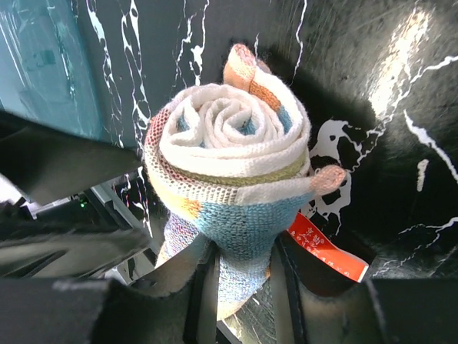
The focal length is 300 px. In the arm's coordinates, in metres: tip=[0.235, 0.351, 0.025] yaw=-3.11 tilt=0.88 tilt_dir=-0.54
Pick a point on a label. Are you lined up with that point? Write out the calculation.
Label: at (303, 230)
Spot straight below the gripper: (269, 214)
Error right in the picture ≈ 0.026 m
Error up in the picture ≈ 0.005 m (measured in the arm's xy plane; from this camera angle, the point appears below the landing spot)
Picture right, in the arm's axes = (cos(yaw), sin(yaw)) = (cos(-3.11), sin(-3.11)) = (-1.000, -0.032)
Picture up, in the arm's axes = (-sin(yaw), cos(yaw)) = (0.032, -1.000)
Move = error right * picture right + error up * picture up = 0.026 * (-1.000, -0.032) + 0.005 * (0.032, -1.000) = (-0.026, -0.006) m
Target = tip + move = (0.235, 0.351) + (-0.026, -0.006) = (0.209, 0.345) m
Length of the move = sqrt((-0.026)^2 + (-0.006)^2) = 0.027 m
Lined up (within 0.02 m)? 0.027 >= 0.02, so no
